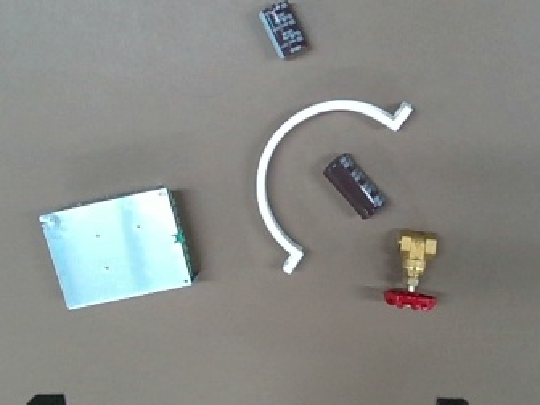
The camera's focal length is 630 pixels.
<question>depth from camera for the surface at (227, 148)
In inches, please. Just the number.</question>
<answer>24.3</answer>
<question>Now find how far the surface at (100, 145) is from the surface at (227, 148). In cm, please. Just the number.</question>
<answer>12.7</answer>
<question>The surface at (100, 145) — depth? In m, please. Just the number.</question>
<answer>0.625</answer>
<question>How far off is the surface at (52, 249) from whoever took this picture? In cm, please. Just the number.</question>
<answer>61.4</answer>
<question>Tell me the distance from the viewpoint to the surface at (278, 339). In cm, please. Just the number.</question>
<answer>65.2</answer>
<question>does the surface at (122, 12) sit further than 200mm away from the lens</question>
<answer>Yes</answer>
